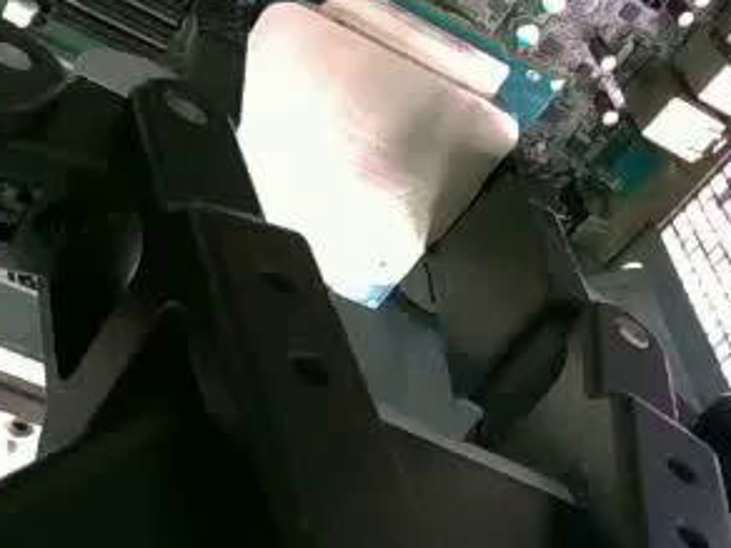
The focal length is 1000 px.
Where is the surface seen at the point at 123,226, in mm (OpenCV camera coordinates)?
(-25, -5, 102)

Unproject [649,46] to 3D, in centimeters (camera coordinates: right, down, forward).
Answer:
(9.7, -7.9, 34.5)

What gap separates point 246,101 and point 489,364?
1.97 inches

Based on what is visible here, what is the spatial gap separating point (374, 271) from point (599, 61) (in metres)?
0.20

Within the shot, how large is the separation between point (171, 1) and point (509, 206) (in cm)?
21.1

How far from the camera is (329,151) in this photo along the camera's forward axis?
0.15 metres

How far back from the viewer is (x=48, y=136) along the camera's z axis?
9.9 cm

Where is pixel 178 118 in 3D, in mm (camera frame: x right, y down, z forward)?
(-20, -17, 104)

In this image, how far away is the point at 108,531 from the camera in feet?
0.22

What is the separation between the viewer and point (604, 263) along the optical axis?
0.37 m

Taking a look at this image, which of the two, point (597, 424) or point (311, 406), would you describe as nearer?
point (311, 406)

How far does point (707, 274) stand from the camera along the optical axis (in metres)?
0.32

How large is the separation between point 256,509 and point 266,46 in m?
0.08

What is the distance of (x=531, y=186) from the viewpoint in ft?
0.49

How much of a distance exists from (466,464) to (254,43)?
0.07 metres

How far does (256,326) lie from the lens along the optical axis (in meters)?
0.08

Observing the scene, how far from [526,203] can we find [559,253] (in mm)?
11

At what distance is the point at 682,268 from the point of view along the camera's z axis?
1.095ft

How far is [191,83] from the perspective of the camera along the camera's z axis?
118mm
